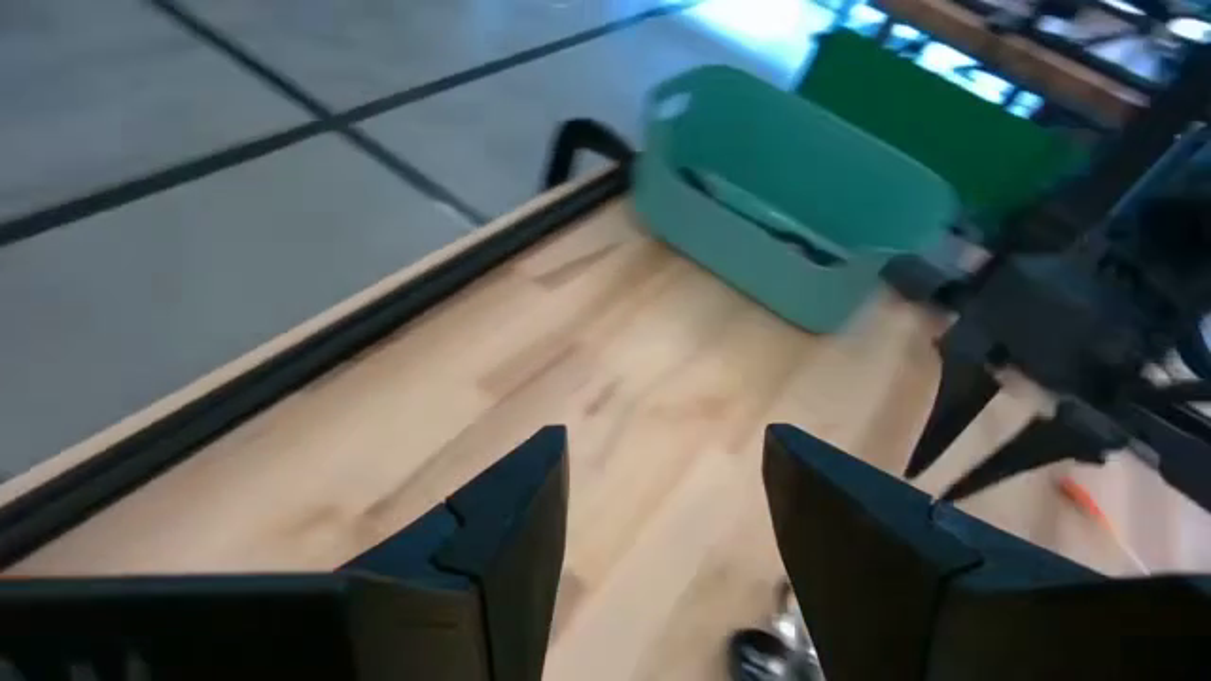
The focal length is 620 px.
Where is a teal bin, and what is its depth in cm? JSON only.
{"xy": [776, 192], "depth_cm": 66.7}
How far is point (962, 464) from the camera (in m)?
0.508
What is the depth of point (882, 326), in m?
0.606
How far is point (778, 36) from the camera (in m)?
3.599
